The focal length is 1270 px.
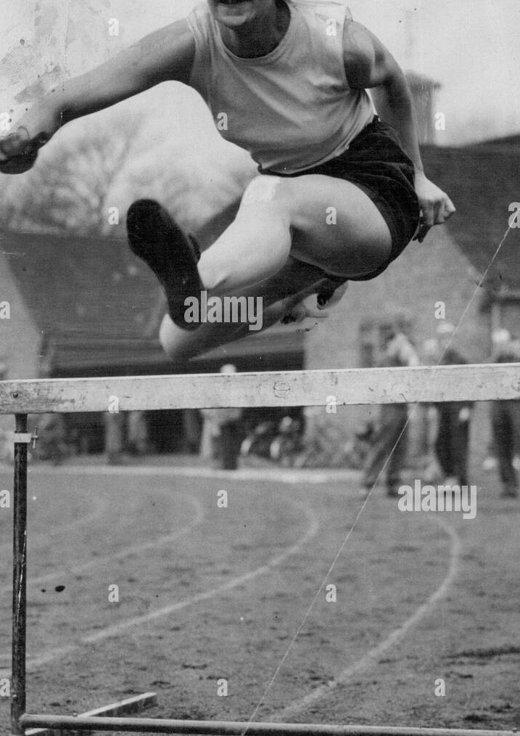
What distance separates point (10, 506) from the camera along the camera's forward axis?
42.0 feet

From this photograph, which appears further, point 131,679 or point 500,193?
point 131,679

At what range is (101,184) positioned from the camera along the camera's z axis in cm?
444

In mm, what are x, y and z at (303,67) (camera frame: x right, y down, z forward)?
(144, -994, 4211)

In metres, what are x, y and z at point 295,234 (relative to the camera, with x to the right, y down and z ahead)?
(0.12, -0.45, 4.24)

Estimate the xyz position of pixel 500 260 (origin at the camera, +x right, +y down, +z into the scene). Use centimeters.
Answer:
(79, -35, 419)

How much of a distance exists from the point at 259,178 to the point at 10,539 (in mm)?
7019

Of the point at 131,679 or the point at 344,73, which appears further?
the point at 131,679

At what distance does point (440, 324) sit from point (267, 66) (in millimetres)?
1158

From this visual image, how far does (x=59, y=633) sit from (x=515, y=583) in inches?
110

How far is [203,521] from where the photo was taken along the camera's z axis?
1124 cm

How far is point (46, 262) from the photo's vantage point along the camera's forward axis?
14.6 ft

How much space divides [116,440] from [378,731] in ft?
10.4

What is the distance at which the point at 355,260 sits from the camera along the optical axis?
431 cm

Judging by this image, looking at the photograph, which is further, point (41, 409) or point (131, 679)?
point (131, 679)

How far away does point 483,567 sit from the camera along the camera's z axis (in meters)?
8.17

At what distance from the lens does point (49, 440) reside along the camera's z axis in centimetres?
836

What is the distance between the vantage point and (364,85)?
13.9 feet

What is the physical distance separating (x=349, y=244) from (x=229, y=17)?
85 cm

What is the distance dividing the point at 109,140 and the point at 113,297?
54cm

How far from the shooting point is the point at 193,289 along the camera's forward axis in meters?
4.14
